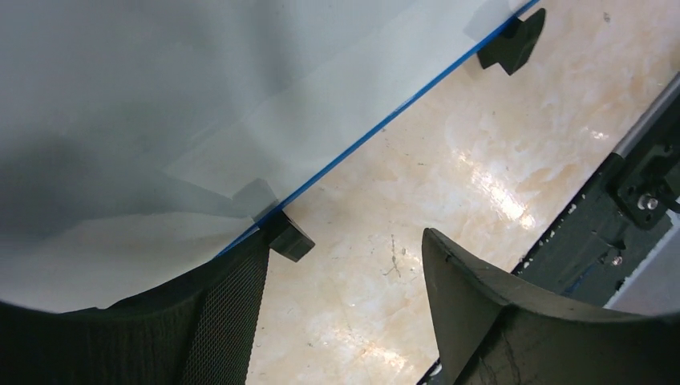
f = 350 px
teleop check: sideways distance from claw to the whiteboard located at (180, 100)?
(a) 2.8 inches to the left
(b) 2.8 inches to the right
-> (a)
Robot, how far forward along the gripper's axis is the whiteboard located at (180, 100) from your fingertips?
(a) 1.1 inches
(b) 0.7 inches
(c) 2.7 inches
(d) 1.7 inches
-> (d)
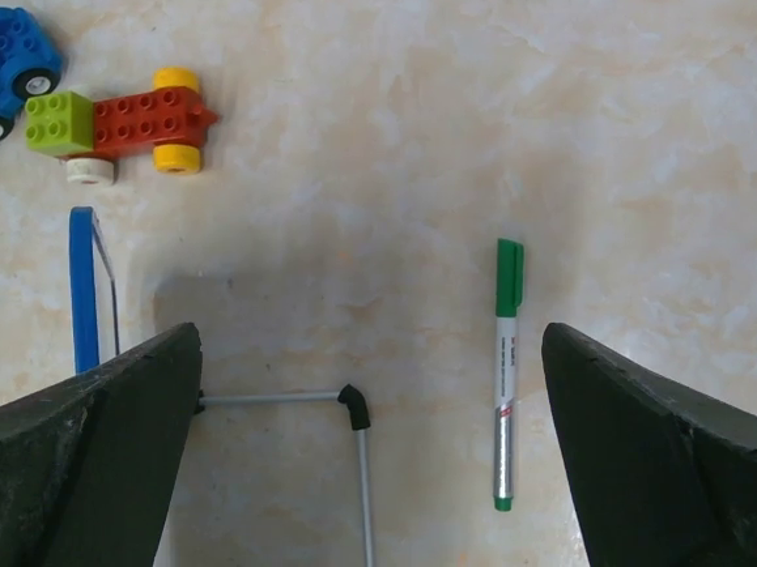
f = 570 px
teleop check: sideways distance from claw to the blue toy located at (0, 69)?
(a) 9.9 inches to the left
(b) 9.9 inches to the right
-> (a)
Robot, how far forward along the gripper's axis is the green brick located at (62, 113) from your fingertips?
(a) 26.6 inches
(b) 7.8 inches
(c) 11.7 inches
(d) 17.7 inches
-> (b)
